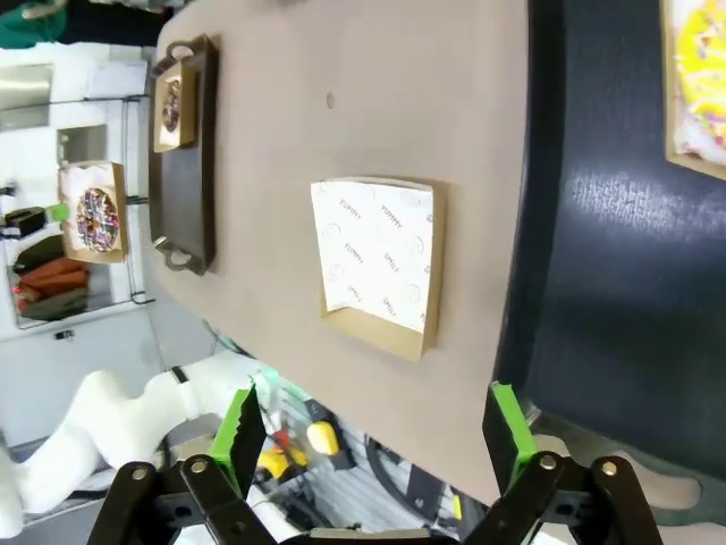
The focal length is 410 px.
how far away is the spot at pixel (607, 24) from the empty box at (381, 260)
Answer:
11 inches
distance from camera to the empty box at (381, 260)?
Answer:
15 inches
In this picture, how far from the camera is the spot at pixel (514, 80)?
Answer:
10 inches
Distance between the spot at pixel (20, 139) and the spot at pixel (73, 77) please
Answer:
30 inches
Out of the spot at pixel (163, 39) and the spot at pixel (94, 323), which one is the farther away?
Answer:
The spot at pixel (94, 323)
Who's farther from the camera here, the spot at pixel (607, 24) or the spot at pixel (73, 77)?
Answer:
The spot at pixel (73, 77)
